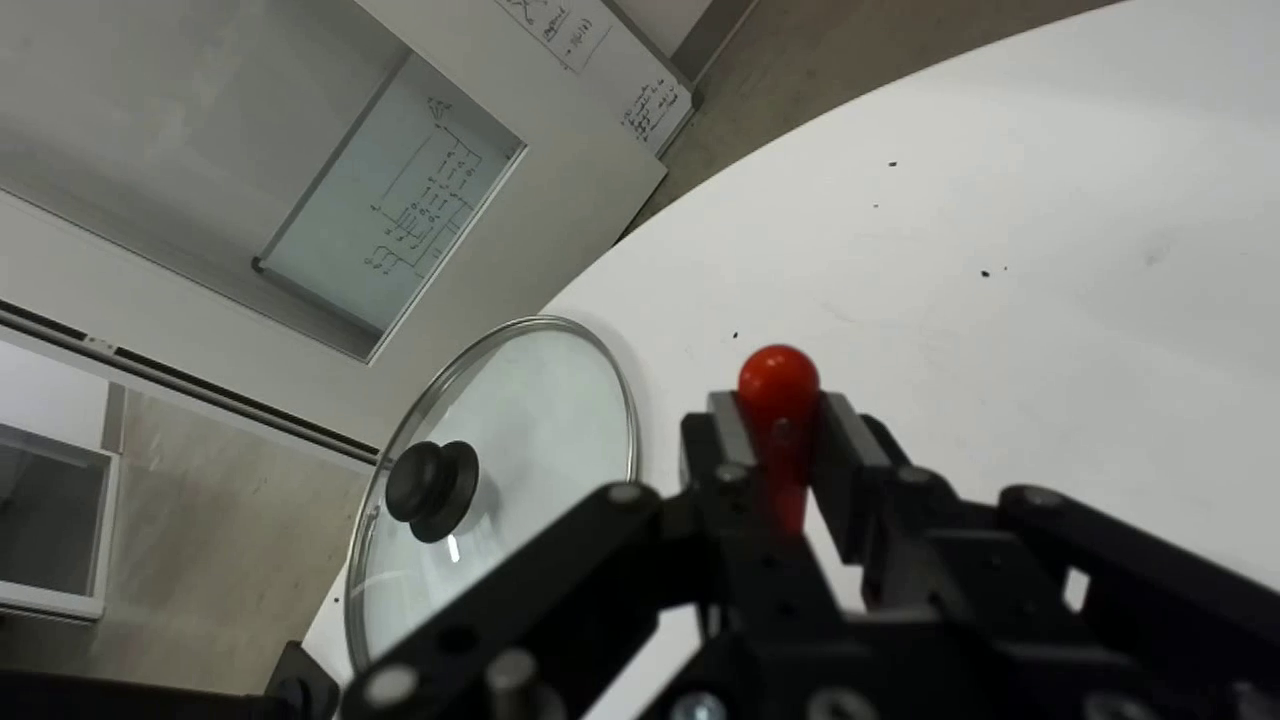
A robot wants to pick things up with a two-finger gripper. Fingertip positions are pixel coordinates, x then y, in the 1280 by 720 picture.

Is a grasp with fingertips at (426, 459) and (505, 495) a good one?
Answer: Yes

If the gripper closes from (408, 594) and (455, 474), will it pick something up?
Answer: No

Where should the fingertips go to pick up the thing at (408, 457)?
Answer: [[411, 543], [498, 442]]

